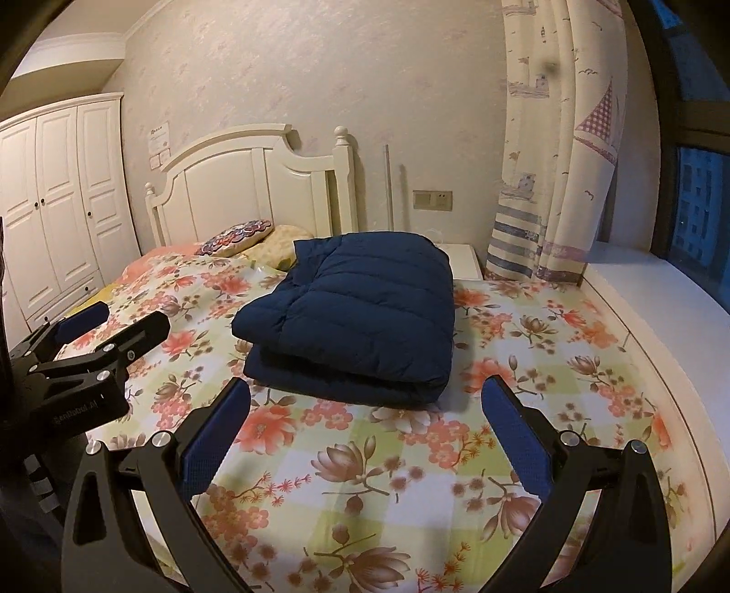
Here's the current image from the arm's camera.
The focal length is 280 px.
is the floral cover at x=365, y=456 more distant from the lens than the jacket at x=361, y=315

no

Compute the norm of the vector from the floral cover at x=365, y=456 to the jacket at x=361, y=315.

Somewhere around 14.9 centimetres.

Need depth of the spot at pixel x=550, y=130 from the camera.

Approximately 59.7 centimetres.

